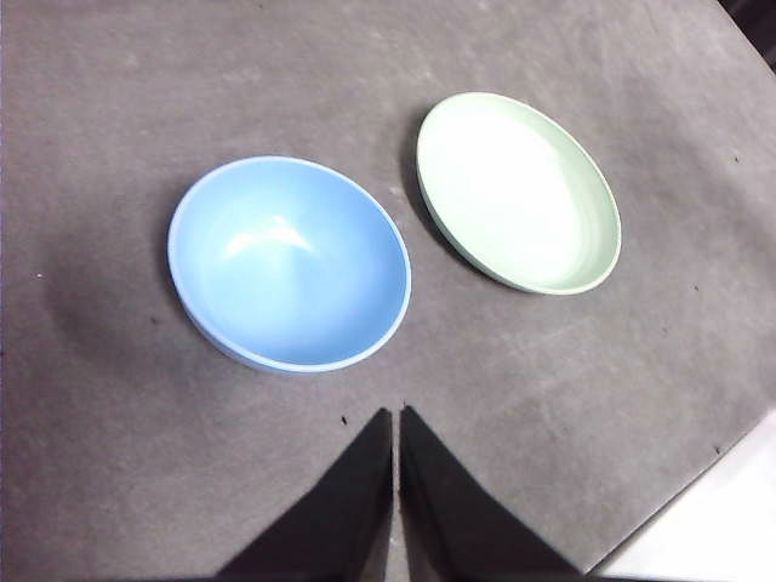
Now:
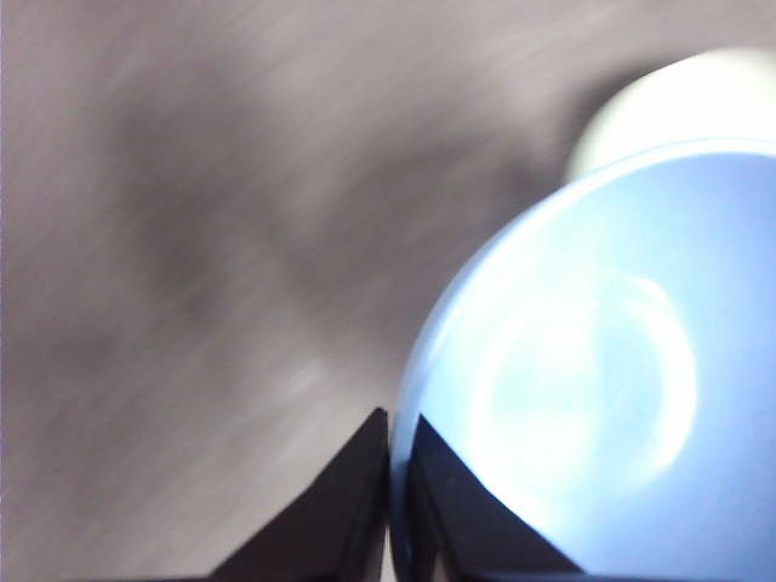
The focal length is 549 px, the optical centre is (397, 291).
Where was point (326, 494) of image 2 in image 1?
on the gripper
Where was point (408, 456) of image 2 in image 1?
on the gripper
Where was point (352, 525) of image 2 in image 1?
on the gripper
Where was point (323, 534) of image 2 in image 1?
on the gripper
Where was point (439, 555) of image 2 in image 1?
on the gripper
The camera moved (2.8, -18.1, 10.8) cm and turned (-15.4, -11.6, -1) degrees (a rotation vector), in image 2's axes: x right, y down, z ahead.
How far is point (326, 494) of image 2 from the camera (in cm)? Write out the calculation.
In image 1: it moves with the camera, so can't triangulate
Depth by eye ≈ 8.5 cm
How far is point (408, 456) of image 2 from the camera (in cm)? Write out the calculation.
In image 1: it moves with the camera, so can't triangulate
Depth by eye ≈ 9.9 cm
